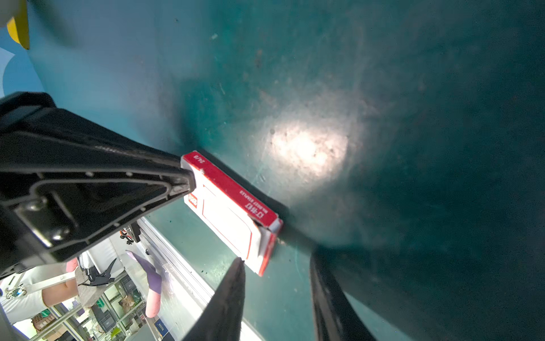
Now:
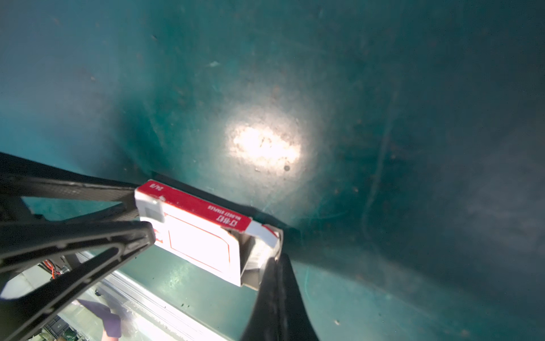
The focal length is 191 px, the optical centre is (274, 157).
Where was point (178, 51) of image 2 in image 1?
[192, 29]
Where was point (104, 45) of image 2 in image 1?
[148, 34]
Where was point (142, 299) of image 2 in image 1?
[175, 263]
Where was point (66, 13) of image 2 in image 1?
[128, 12]
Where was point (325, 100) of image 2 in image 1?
[299, 57]
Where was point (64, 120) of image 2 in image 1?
[128, 100]
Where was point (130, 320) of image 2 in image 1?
[168, 281]
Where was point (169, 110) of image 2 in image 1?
[187, 83]
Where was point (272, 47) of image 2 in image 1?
[254, 13]
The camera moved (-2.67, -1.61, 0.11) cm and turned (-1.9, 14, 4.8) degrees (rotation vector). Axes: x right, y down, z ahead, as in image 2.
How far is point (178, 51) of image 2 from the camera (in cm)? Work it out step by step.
Same point in image 1: (192, 29)
Lens distortion: small, but non-square pixels can throw off triangulation
Depth by eye ≈ 7.5 cm
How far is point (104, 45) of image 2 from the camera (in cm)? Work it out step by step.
Same point in image 1: (148, 34)
Lens distortion: small, but non-square pixels can throw off triangulation
Depth by eye ≈ 8.8 cm
